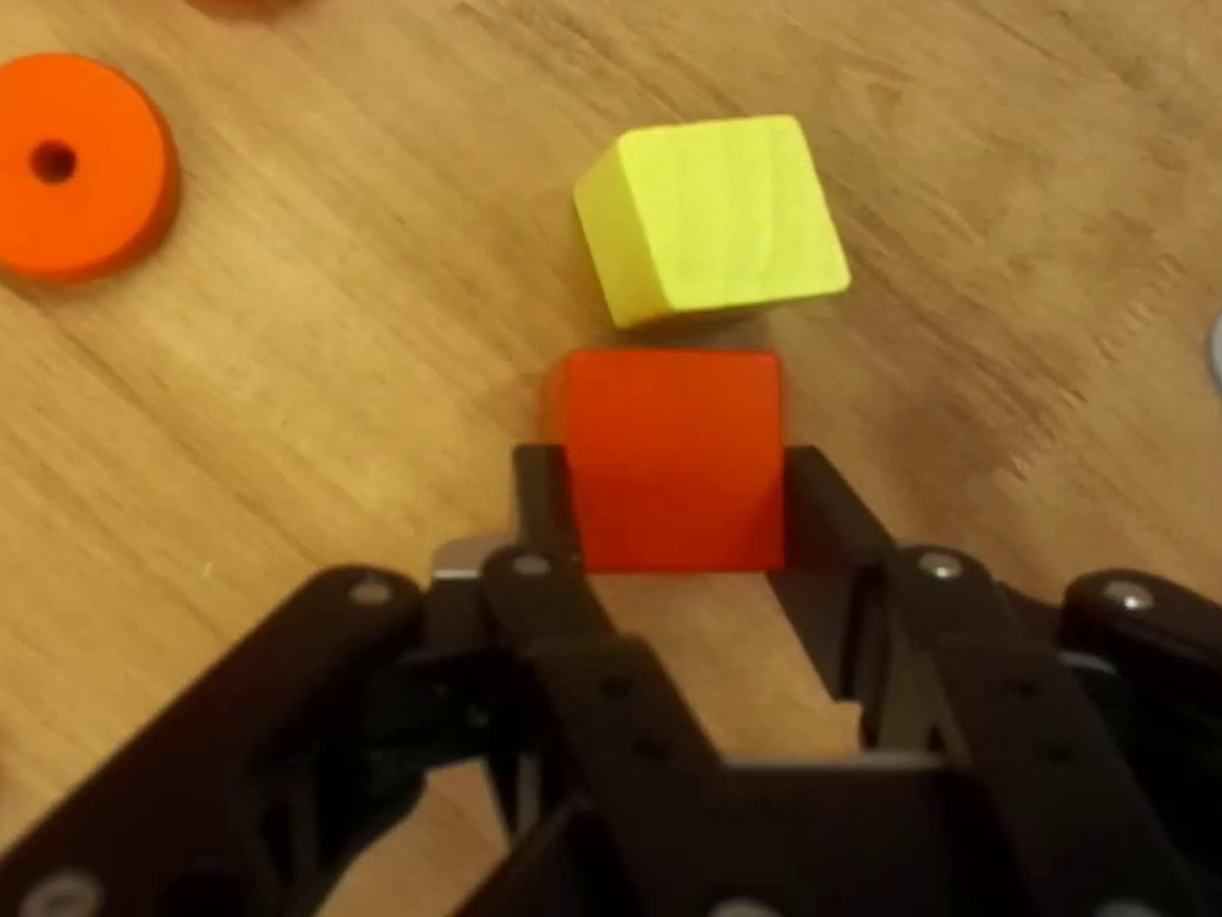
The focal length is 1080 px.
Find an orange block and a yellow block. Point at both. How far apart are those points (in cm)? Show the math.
Orange block: pixel (658, 417), depth ≈ 16.4 cm
Yellow block: pixel (710, 235), depth ≈ 16.2 cm
Difference across the image ≈ 2.8 cm
Depth difference = 16.4 − 16.2 = 0.2 cm
Distance = √(difference across the image² + depth difference²) = √(2.8² + 0.2²) = 2.8 cm
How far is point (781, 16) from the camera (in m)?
0.199
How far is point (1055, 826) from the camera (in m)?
0.078
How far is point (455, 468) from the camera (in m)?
0.191
